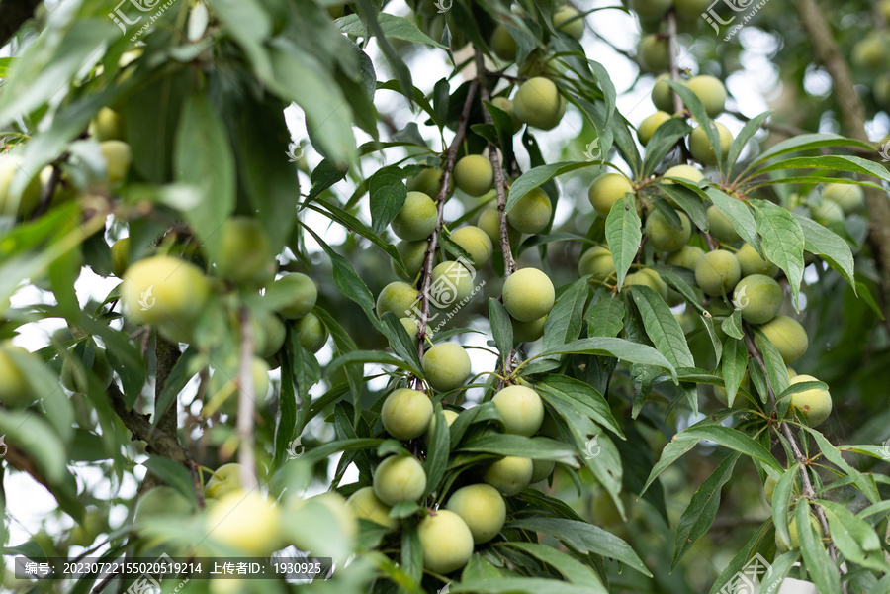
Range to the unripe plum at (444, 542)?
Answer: 58.0cm
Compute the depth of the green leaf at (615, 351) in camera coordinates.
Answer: 66.2cm
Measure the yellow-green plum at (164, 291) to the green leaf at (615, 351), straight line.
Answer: 33.6cm
